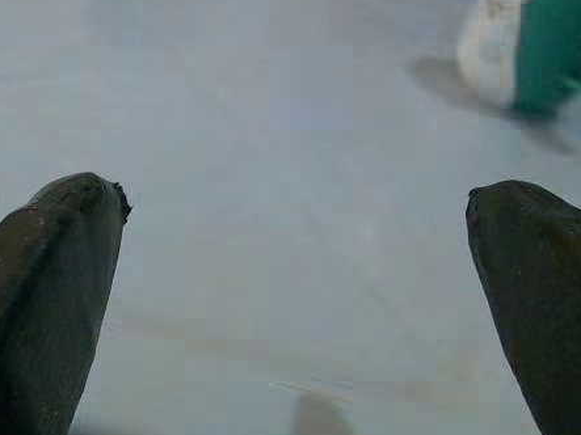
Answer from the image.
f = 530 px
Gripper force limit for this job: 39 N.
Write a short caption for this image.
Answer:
An open gripper hovers above a pale surface.
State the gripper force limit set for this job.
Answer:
The gripper force limit is 39 N.
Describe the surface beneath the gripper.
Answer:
It is a pale, greyish-white flat surface with faint streaks and marks.
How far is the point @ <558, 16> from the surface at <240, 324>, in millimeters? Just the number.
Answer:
208
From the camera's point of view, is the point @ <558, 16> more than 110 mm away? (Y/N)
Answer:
Y
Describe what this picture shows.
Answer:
Two dark gripper fingers reach in from the left and right over a pale, lightly marked surface, with a blurry white and green object partly in view at the top right.
